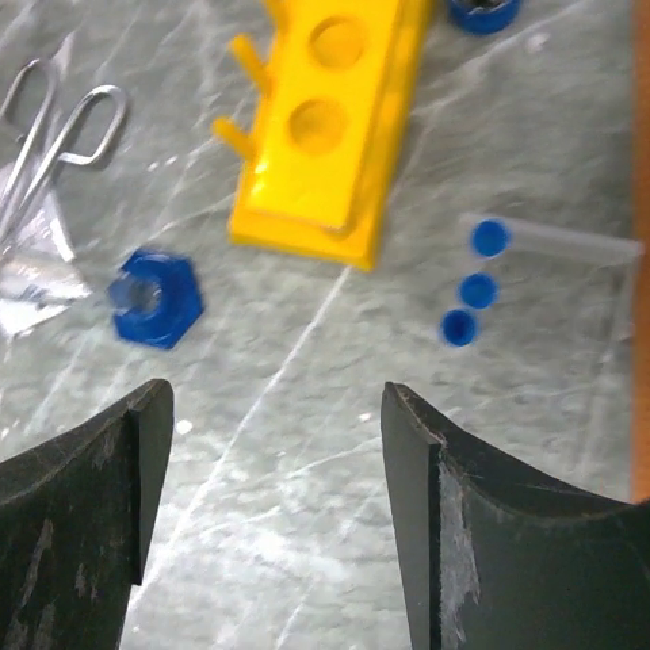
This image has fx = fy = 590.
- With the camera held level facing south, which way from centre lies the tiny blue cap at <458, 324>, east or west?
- west
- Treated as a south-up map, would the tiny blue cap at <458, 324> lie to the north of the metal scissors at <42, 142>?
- yes
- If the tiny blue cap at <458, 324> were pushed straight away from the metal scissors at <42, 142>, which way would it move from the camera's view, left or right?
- right
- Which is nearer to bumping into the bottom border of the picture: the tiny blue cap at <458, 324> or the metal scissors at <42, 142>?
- the tiny blue cap
